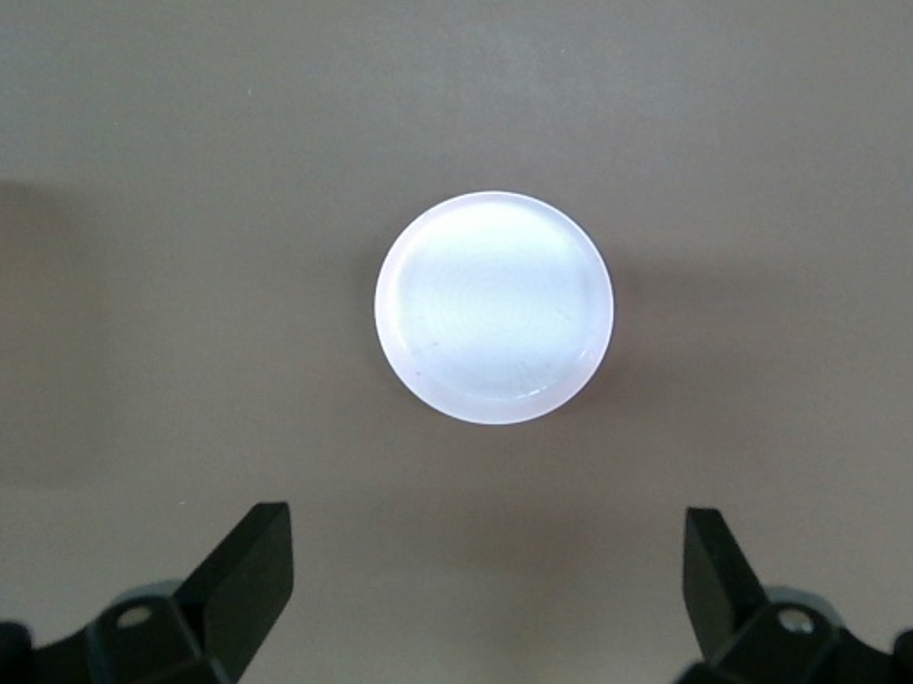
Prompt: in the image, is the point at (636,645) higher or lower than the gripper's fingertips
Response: lower

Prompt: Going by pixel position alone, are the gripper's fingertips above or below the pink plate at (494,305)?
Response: below

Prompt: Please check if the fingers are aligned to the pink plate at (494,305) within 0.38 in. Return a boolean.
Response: false

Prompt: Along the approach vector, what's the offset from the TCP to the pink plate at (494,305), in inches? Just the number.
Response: 14.7

